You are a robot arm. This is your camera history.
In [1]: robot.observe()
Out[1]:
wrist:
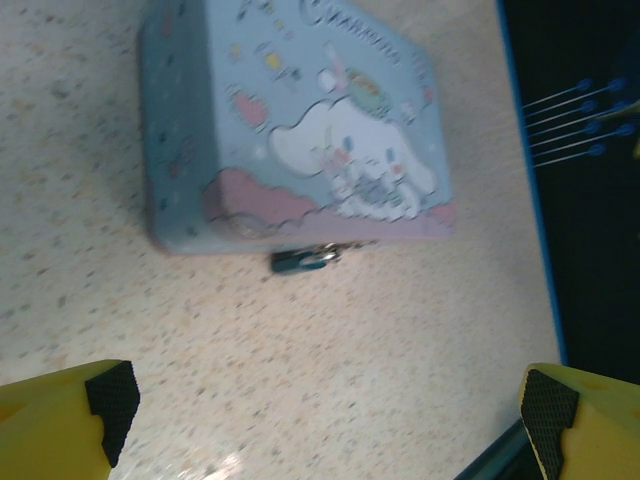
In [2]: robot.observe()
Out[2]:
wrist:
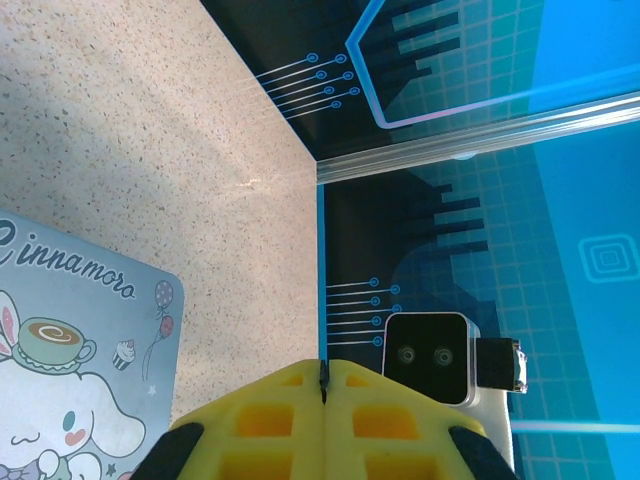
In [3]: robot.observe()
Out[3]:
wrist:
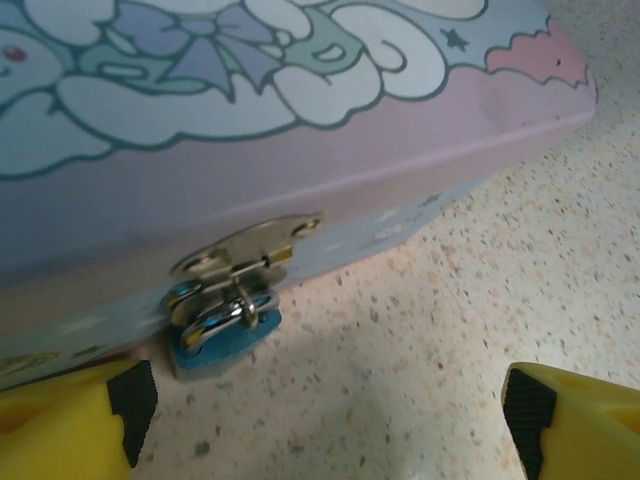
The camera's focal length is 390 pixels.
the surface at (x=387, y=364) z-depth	0.121 m
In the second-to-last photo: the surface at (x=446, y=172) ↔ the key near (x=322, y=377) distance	0.746 m
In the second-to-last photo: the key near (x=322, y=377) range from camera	0.080 m
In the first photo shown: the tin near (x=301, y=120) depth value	0.168 m
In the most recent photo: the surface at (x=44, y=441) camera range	0.061 m
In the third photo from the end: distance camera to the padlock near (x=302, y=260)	0.219 m
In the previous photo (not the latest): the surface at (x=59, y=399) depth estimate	0.170 m
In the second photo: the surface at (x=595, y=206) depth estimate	0.646 m
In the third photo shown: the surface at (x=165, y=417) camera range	0.096 m
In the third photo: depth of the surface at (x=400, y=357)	0.124 m
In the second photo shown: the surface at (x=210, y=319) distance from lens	0.402 m
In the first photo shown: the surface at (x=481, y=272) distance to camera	0.446 m
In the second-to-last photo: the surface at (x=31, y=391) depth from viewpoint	0.160 m
